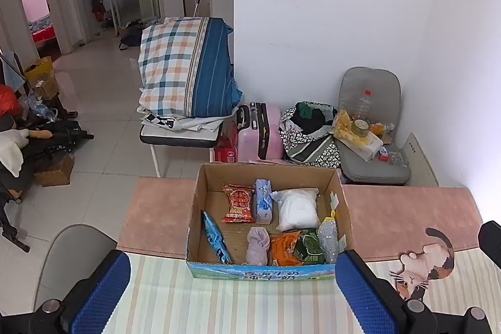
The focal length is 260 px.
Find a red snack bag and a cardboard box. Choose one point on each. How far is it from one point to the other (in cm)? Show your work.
Red snack bag: pixel (238, 203), depth: about 63.8 cm
Cardboard box: pixel (266, 219), depth: about 62.2 cm
Gap in the image plane: about 7.9 cm
Depth gap = 63.8 - 62.2 = 1.6 cm
Total distance = sqrt(gap in the image plane^2 + depth gap^2) = sqrt(7.9^2 + 1.6^2) = 8.1 cm
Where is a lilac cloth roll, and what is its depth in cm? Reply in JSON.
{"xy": [257, 246], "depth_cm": 56.3}
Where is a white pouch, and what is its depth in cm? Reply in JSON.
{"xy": [296, 208], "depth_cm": 60.3}
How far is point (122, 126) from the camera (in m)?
2.093
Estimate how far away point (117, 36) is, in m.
3.686
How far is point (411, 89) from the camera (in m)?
1.129
